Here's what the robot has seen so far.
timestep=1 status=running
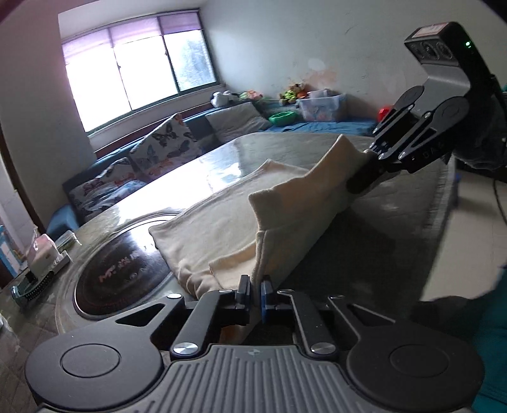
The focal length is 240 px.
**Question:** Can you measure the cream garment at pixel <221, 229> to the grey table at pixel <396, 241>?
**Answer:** 22.8 centimeters

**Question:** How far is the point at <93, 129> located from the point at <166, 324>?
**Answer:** 306.5 centimeters

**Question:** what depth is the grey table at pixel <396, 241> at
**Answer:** 22.7 centimeters

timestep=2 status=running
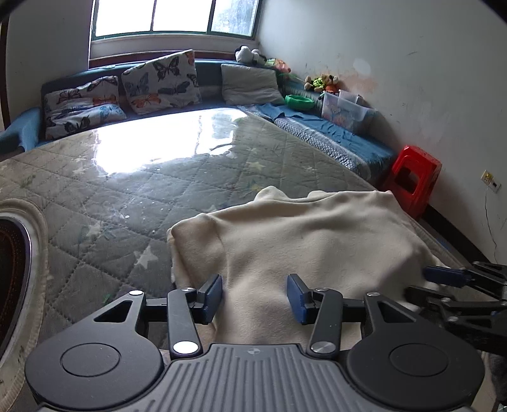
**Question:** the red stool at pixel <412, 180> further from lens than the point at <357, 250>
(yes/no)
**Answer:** yes

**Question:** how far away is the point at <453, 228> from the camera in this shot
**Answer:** 142.7 centimeters

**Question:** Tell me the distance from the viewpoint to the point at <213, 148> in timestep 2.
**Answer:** 36.2 centimeters

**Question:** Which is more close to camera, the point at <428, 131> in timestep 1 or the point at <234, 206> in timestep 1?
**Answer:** the point at <428, 131> in timestep 1

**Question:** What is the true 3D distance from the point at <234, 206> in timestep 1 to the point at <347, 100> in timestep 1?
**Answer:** 221.3 centimeters

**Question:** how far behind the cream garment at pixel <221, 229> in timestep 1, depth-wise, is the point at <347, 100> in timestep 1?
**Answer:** 165.2 centimeters

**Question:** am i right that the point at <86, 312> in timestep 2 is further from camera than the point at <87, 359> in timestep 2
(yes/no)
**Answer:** yes

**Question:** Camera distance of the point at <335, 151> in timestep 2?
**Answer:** 136.9 centimeters

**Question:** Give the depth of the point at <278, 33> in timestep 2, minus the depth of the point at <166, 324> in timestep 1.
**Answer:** 210.3 centimeters

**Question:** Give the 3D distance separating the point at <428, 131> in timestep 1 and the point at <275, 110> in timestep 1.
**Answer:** 259.9 centimeters

